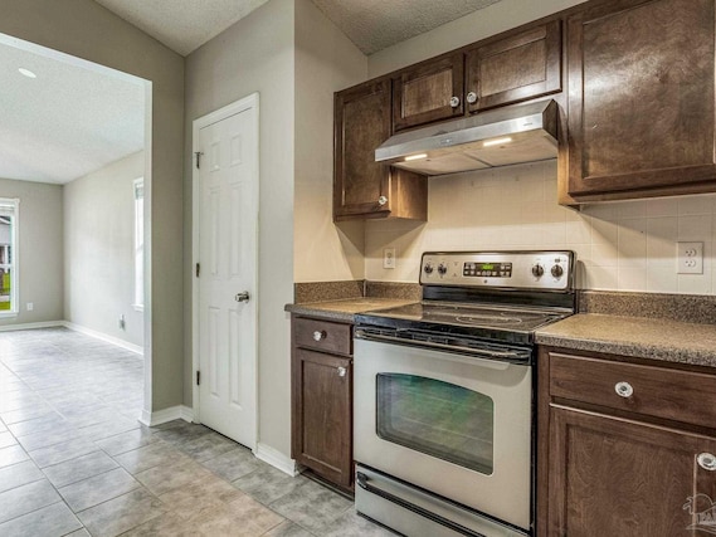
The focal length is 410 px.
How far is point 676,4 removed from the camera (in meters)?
1.46

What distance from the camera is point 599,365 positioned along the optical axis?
132 cm

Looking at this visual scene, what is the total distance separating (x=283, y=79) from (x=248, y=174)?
60 centimetres

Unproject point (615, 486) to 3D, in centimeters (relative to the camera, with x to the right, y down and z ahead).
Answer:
(81, 68, 131)

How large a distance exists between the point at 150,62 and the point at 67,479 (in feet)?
8.89

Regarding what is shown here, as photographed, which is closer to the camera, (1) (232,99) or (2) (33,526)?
(2) (33,526)

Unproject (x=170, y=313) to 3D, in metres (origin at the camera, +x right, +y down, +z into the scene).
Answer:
(-1.41, 0.34, 3.06)

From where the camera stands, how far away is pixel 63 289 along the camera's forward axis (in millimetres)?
7152

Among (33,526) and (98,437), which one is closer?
(33,526)

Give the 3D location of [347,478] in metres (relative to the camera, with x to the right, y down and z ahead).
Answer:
(-0.05, 1.04, 2.02)

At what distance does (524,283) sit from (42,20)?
3.08m

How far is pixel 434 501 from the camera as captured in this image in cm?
168

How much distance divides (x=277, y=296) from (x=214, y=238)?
0.81 metres

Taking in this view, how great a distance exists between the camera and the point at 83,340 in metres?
5.95

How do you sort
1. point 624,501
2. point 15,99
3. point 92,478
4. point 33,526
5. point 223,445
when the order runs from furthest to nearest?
point 15,99, point 223,445, point 92,478, point 33,526, point 624,501

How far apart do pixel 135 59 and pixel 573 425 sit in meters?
3.31

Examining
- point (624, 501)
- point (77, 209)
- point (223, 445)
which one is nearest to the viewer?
point (624, 501)

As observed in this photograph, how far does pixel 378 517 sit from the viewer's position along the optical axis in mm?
1865

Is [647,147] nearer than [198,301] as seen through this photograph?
Yes

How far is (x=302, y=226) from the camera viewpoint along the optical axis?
233 cm

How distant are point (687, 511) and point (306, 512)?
1480 millimetres

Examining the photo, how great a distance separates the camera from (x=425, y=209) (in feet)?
8.16

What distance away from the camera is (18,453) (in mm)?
2497
